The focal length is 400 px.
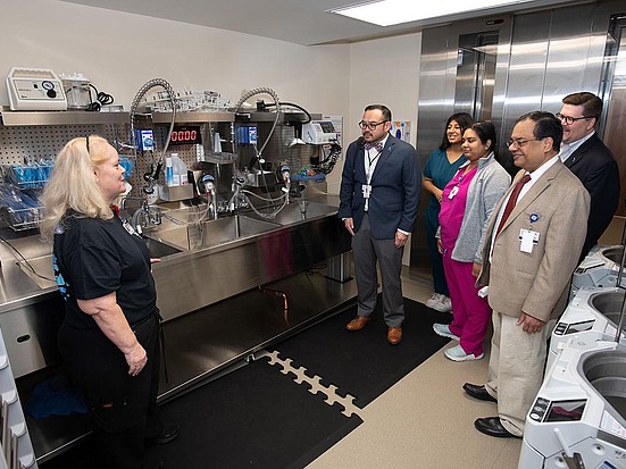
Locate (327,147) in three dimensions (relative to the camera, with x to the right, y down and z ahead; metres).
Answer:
(0.13, -0.75, 3.45)

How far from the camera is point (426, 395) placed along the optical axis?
93.6 inches

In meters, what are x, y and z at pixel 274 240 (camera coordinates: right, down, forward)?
(-0.26, 0.04, 2.68)

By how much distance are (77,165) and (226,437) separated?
1.50m

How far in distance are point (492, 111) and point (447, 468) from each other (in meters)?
2.66

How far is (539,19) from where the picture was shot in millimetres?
2941

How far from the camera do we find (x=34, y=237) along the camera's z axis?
2.22 m

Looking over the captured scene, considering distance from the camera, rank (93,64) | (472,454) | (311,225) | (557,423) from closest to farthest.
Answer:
(557,423) → (472,454) → (93,64) → (311,225)

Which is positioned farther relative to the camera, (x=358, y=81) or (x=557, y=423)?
(x=358, y=81)

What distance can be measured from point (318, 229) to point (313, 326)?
768mm

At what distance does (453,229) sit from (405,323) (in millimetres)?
939

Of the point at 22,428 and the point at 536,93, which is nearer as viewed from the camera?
the point at 22,428

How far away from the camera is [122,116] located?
2269 mm

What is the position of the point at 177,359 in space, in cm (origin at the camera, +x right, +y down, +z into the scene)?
(-88, 82, 265)

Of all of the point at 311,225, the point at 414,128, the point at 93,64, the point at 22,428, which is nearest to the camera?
the point at 22,428

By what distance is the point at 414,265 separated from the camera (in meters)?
3.98

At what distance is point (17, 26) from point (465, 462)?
3150mm

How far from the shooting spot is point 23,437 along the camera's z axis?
1.63m

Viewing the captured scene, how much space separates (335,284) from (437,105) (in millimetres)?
1877

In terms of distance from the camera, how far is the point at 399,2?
8.21ft

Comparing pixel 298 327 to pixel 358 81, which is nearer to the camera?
pixel 298 327

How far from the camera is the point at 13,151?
2.14 m

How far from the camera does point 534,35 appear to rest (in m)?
2.98
